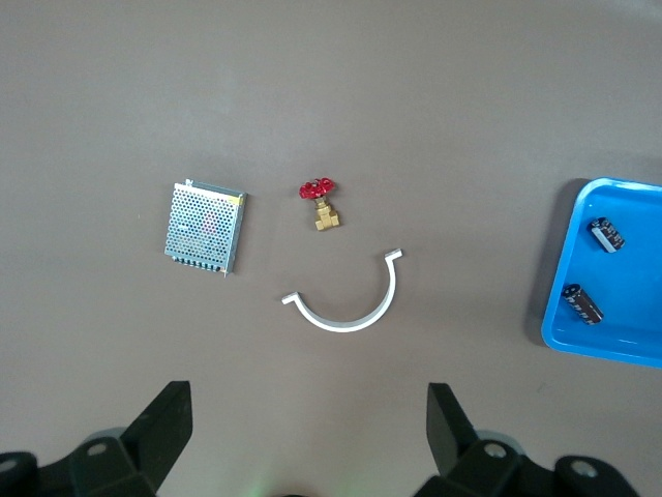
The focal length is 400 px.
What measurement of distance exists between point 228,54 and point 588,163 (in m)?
0.553

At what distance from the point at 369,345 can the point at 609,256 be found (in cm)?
39.2

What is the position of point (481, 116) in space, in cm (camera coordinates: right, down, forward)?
(21.4, -19.9, 58.1)

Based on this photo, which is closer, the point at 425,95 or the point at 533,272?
the point at 425,95

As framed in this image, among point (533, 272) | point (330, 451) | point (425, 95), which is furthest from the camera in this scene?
point (330, 451)

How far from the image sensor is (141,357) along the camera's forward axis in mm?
677

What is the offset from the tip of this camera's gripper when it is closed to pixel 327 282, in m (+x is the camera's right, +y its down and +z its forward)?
(-0.001, -0.016, 0.473)

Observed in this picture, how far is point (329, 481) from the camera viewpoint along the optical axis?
0.700m

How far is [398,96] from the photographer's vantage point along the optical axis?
22.94 inches

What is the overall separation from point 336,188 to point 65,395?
594mm

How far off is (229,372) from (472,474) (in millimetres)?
634

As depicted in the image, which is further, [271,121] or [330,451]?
[330,451]

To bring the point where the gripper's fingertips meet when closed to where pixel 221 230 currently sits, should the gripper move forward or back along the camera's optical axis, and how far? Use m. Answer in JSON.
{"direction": "forward", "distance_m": 0.436}

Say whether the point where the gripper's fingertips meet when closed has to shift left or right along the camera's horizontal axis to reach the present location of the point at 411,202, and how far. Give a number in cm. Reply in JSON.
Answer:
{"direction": "right", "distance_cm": 12.7}

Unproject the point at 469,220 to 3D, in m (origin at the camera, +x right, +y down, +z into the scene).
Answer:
(0.205, -0.050, 0.608)

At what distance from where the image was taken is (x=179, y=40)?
58.5 centimetres

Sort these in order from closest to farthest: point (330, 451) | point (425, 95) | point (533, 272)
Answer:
point (425, 95) < point (533, 272) < point (330, 451)

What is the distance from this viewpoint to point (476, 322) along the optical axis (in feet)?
2.086

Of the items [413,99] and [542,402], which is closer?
[413,99]

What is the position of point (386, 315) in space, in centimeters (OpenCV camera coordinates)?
(8.3, 9.9, 64.1)

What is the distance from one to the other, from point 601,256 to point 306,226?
17.77 inches

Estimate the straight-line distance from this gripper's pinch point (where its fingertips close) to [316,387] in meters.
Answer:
0.532

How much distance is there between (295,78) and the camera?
0.586 m

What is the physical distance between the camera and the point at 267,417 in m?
0.685

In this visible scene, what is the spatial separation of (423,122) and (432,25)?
5.25 inches

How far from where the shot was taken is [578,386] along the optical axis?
64.6 centimetres

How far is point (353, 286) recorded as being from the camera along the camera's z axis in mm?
636
